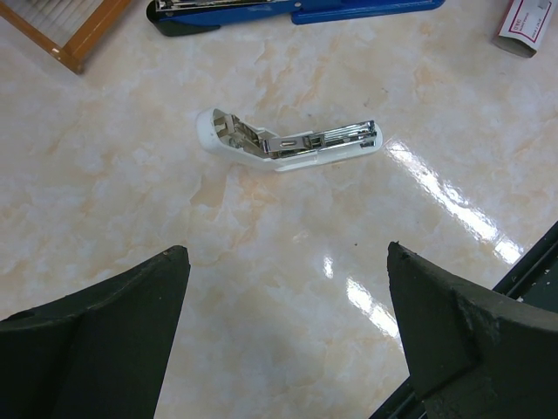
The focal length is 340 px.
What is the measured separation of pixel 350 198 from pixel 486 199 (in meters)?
0.123

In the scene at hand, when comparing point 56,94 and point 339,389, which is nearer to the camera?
point 339,389

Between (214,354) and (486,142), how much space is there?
31.6 cm

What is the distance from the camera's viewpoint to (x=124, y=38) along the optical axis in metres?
0.349

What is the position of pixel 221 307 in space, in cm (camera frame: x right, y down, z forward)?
(-5.6, 8.9, 31.1)

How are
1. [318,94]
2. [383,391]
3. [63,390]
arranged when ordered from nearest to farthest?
1. [63,390]
2. [383,391]
3. [318,94]

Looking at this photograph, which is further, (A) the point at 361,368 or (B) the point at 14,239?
(B) the point at 14,239

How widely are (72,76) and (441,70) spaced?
1.214 ft

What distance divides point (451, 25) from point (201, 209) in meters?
0.299

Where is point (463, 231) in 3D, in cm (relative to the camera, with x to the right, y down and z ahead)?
(16.2, 2.0, 30.5)

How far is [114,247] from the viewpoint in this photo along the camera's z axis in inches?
12.78

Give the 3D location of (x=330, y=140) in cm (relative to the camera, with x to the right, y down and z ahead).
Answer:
(4.2, -6.1, 30.0)

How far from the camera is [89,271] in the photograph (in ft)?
1.062

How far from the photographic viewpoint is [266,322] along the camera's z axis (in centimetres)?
30.7

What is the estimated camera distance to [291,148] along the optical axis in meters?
0.285

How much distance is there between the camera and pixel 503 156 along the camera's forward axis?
310 millimetres

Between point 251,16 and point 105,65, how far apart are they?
15.9cm

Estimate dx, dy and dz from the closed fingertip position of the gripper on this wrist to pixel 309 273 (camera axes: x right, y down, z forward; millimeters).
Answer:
(22, 39, 161)

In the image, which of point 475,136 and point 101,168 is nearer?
point 475,136

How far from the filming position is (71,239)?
328mm

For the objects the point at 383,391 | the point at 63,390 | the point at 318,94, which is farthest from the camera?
the point at 318,94

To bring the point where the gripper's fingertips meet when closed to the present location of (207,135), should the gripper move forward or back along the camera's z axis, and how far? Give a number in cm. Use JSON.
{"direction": "forward", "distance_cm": 6.5}

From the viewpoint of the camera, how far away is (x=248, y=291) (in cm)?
31.2

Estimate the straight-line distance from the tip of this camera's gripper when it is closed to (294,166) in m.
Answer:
0.177

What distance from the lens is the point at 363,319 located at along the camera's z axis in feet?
0.991

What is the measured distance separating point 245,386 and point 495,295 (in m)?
0.268

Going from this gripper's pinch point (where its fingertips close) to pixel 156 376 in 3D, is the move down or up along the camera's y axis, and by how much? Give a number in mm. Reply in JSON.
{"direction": "down", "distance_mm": 37}
